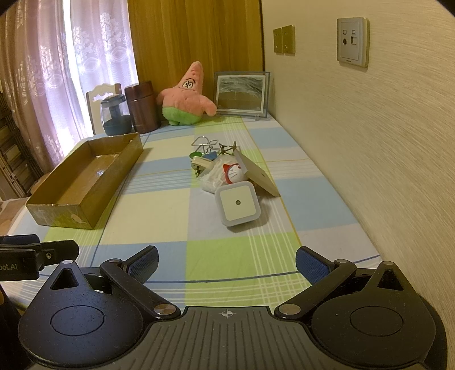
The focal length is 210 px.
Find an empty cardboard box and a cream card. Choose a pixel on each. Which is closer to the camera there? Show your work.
Empty cardboard box: at (85, 179), depth ~ 51.7 cm
Cream card: at (256, 174), depth ~ 37.7 cm
Compare the depths: 37.7 < 51.7
Answer: cream card
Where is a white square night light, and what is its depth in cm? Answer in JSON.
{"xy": [237, 203], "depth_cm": 33.4}
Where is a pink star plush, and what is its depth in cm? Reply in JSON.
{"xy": [186, 97], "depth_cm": 67.3}
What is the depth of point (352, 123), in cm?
30.6
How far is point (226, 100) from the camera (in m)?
0.754
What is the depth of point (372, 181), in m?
0.278
